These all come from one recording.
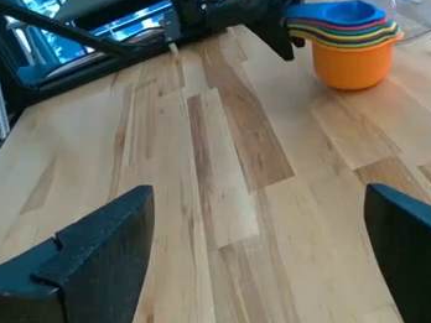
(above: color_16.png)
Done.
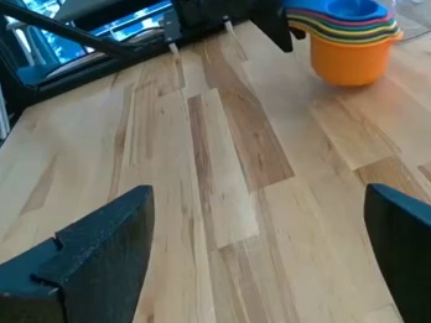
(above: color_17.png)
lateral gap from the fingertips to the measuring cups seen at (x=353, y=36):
Right by 11.1 cm
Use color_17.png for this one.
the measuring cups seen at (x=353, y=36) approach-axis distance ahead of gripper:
29.4 cm
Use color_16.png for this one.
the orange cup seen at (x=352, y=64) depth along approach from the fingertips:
29.9 cm
